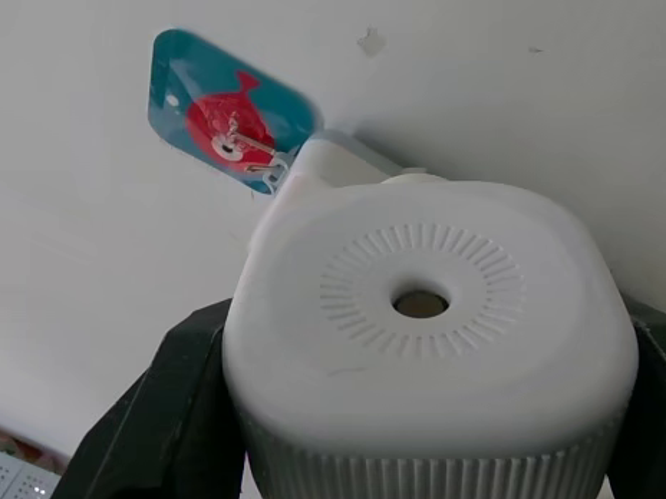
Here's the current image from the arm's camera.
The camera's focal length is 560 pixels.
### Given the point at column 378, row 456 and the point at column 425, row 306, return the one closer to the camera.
point at column 378, row 456

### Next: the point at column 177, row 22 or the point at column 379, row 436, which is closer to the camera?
point at column 379, row 436

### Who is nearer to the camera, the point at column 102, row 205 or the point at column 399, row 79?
point at column 399, row 79

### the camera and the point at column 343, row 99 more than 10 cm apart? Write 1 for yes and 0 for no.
1

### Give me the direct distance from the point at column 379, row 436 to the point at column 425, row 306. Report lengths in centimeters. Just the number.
2.7

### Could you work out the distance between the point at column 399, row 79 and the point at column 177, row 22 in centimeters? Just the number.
9.7

